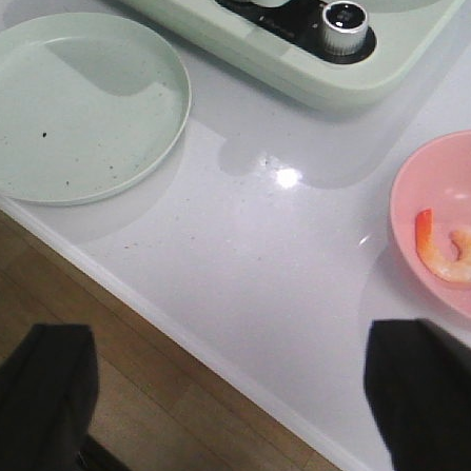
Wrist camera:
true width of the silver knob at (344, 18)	3 centimeters
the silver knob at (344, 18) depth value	35 centimeters
